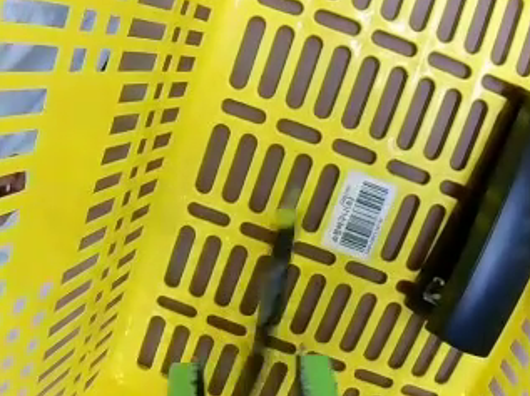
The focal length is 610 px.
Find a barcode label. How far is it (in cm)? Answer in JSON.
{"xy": [365, 199], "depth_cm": 28.0}
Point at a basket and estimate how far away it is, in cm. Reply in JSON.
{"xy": [283, 0], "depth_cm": 26.4}
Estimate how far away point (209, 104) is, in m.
0.28
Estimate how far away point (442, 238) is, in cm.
27.4
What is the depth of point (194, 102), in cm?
28.2
